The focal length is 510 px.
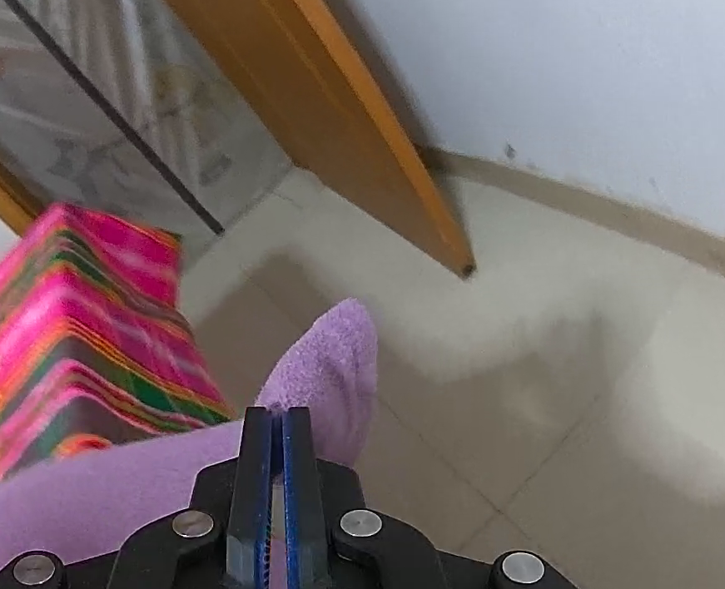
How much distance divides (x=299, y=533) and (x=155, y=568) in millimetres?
25

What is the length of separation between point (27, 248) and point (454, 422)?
78.0 centimetres

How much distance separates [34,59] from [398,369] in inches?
57.86

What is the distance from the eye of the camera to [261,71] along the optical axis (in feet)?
4.019

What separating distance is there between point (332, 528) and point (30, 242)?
0.641 m

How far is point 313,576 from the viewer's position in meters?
0.069

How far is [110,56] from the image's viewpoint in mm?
1433

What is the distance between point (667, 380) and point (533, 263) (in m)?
0.411

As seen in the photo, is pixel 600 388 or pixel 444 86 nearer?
pixel 600 388

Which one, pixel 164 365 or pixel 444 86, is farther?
pixel 444 86

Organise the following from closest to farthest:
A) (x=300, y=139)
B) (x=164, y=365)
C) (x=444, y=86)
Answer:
(x=164, y=365), (x=444, y=86), (x=300, y=139)

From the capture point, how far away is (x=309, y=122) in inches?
49.91

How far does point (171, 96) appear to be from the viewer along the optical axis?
160.9cm

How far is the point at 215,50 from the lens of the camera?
57.68 inches

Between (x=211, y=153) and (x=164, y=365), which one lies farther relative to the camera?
(x=211, y=153)

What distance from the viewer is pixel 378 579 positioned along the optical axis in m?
0.069

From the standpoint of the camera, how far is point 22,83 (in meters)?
1.290

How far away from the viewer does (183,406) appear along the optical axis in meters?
0.377

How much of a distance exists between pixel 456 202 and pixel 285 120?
22.42 inches

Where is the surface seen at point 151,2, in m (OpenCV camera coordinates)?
(-0.683, -1.008, 1.436)

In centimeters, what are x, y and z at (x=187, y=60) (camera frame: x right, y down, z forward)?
(-59.1, -82.9, 159.2)

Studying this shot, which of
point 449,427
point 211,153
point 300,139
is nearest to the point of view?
point 449,427

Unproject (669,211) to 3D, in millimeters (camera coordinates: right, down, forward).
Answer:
(592, -152, 844)
